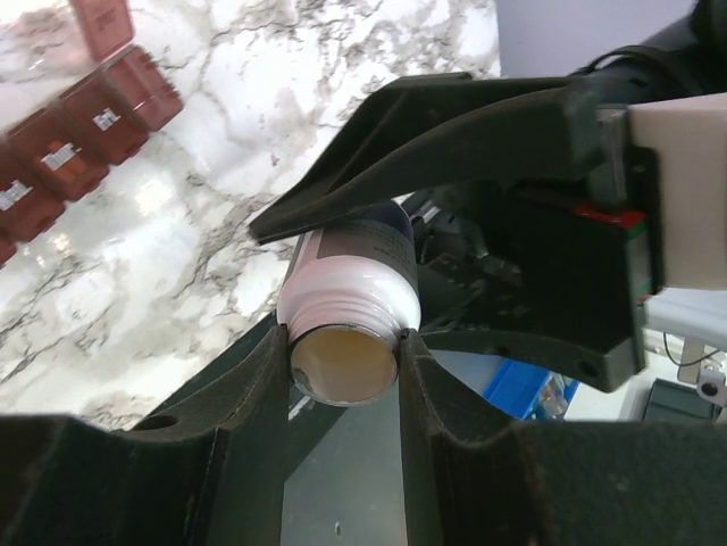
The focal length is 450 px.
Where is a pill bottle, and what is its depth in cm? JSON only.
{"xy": [352, 269], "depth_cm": 14.1}
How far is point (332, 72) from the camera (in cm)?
37.0
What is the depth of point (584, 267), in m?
0.144
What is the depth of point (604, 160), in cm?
11.7
